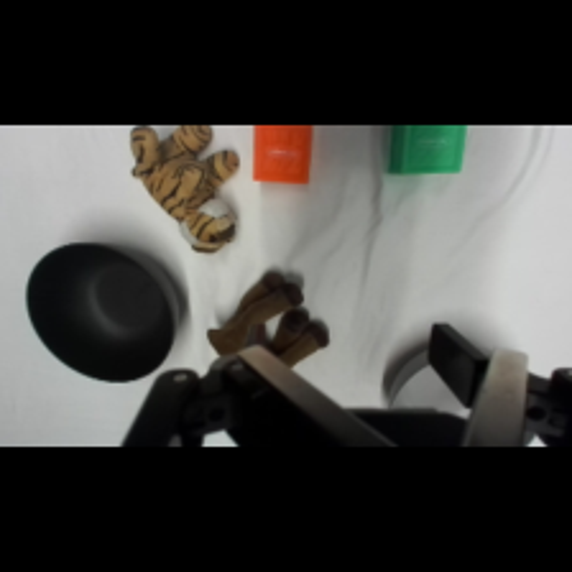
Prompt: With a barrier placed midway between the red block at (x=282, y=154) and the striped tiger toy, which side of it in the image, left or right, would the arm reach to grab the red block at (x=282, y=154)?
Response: right

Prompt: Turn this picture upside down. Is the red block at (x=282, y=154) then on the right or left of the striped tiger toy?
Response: left

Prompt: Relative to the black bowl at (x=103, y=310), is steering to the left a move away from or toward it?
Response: toward

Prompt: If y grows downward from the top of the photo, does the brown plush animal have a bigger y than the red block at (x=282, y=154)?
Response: yes

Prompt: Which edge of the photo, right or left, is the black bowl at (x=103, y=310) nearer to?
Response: left

